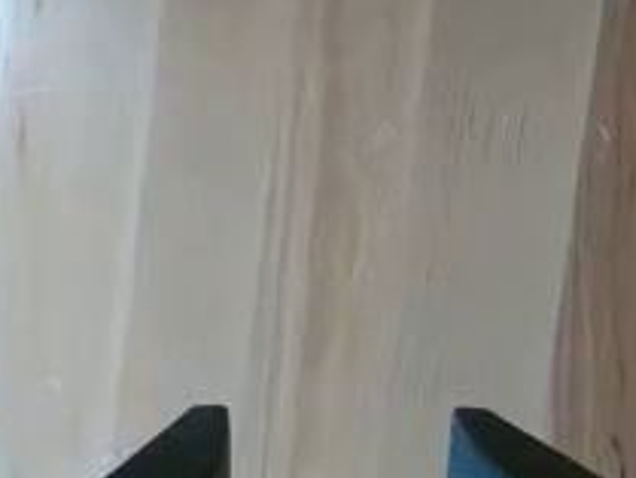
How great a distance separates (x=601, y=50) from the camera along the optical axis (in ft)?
0.792

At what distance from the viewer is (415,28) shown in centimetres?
26.6

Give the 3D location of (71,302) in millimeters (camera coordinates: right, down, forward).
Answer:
(-82, 21, 322)

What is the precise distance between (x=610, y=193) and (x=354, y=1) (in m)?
0.088

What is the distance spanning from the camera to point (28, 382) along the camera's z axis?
1.085ft

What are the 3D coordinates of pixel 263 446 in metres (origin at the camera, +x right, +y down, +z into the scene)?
(-0.016, 0.060, 0.284)

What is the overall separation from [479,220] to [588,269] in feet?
0.099

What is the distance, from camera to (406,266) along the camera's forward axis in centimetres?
26.4

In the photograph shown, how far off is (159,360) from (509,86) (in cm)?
13.4

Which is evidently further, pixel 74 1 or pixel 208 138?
pixel 74 1

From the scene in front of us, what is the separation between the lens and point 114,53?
1.040ft

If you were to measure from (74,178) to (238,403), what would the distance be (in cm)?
9.6

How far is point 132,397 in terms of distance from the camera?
30.9 cm

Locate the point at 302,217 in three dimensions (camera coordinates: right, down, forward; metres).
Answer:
(-0.005, -0.006, 0.280)

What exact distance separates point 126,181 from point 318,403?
0.096m

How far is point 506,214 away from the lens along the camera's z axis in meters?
0.251

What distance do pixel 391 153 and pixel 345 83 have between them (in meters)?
0.025

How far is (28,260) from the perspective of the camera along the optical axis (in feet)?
1.091

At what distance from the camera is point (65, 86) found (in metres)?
0.327
